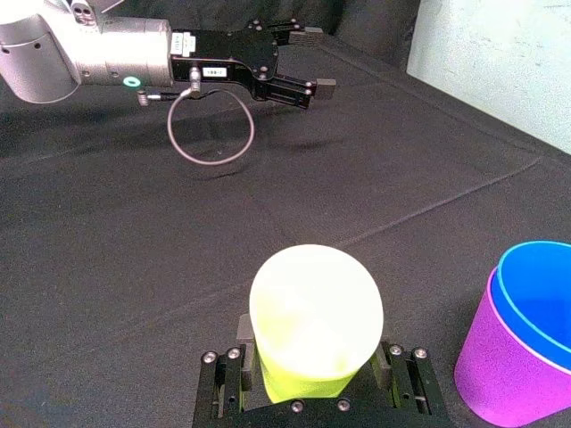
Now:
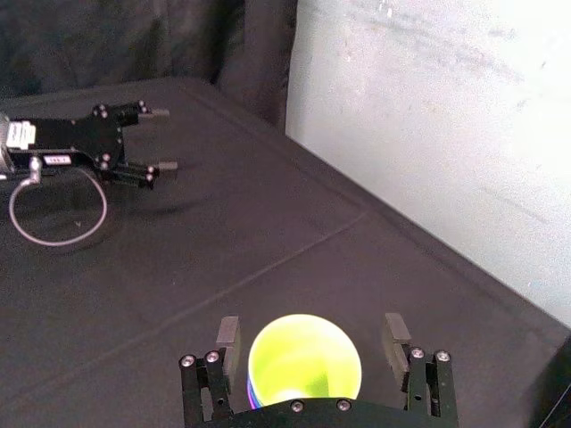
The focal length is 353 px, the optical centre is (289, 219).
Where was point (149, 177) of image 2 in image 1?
[307, 92]
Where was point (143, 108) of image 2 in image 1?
[295, 25]
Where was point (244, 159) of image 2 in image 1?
[381, 101]
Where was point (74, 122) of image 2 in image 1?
[231, 34]
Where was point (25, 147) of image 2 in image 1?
[187, 55]
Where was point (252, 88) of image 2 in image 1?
[373, 42]
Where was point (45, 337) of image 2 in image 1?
[201, 251]
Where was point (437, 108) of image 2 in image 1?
out of view
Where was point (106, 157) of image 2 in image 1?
[264, 68]
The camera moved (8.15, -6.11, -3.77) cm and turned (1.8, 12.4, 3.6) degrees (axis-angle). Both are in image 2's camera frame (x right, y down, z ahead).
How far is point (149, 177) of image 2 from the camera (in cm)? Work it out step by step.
In image 1: (307, 92)
Lens distortion: small
Corrected for the turn = (307, 92) rotated by (-1.8, -12.4, -3.6) degrees = (223, 104)
Disparity in x = 223 − 149 = 74 px
Pixels from centre = 223 − 289 = -66 px
Depth = (focal length × move right − pixels from centre × move ahead) / disparity = (353 × 8.15 − (-66) × (-3.77)) / 74 = (2876.95 − 248.82) / 74 = 2628.13 / 74 = 35.5 cm
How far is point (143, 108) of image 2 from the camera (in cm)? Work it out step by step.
In image 1: (295, 25)
Lens distortion: small
Corrected for the turn = (295, 25) rotated by (-1.8, -12.4, -3.6) degrees = (206, 37)
Disparity in y = 37 − 108 = -71 px
Pixels from centre = 37 − 219 = -182 px
Depth = (focal length × move down − pixels from centre × move ahead) / disparity = (353 × (-6.11) − (-182) × (-3.77)) / (-71) = (-2156.83 − 686.14) / (-71) = -2842.97 / (-71) = 40.0 cm
